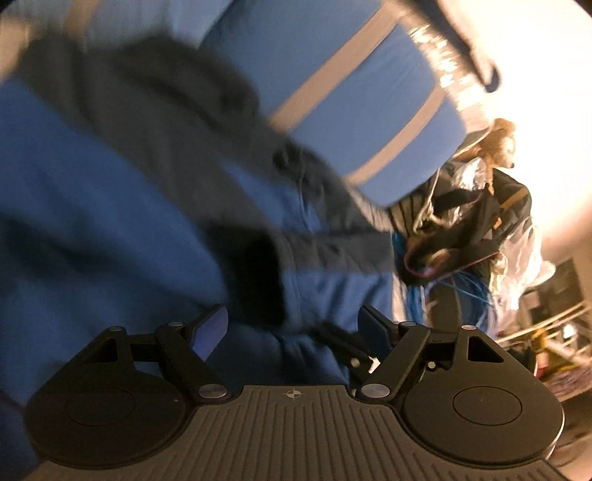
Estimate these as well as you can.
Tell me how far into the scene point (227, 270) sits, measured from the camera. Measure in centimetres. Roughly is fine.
I'd estimate 25 cm.
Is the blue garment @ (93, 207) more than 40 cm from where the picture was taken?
No
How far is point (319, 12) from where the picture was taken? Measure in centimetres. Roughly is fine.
29 cm.
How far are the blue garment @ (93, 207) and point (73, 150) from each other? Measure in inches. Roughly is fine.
About 2 in, straight-line.
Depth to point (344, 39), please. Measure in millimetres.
I'd estimate 332 mm.
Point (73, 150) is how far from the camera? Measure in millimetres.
It's 160 mm away.
